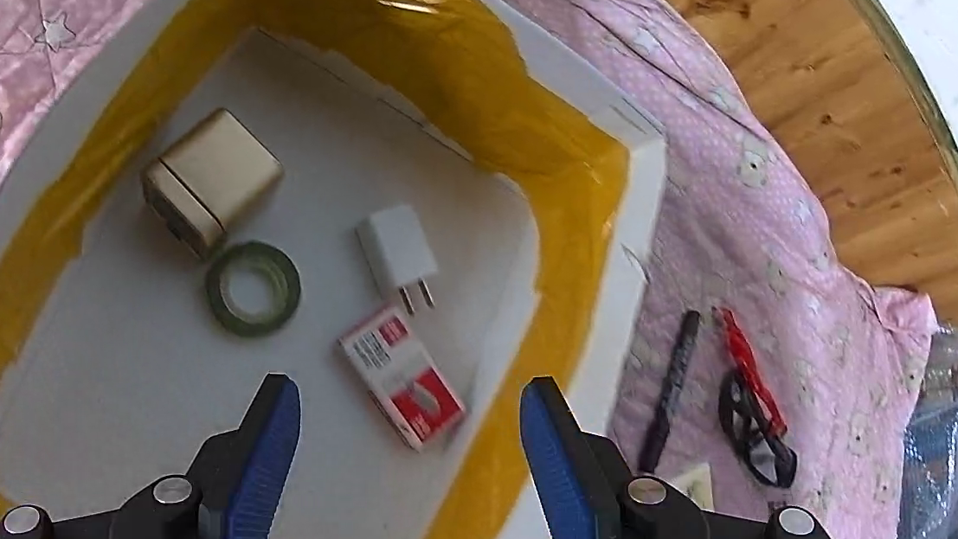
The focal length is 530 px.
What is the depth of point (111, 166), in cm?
20.7
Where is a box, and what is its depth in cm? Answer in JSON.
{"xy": [69, 372], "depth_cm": 21.6}
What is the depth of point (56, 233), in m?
0.182
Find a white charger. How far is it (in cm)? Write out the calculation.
Position in the image: (396, 247)
Edges: (371, 272), (431, 249)
Size in pixels = √((431 − 371)² + (272 − 249)²) = 64 px
True size ≈ 3.4 cm
Distance = focal length × true size ÷ size in pixels = 530 × 3.4 ÷ 64 = 28.2 cm
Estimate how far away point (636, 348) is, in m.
0.356
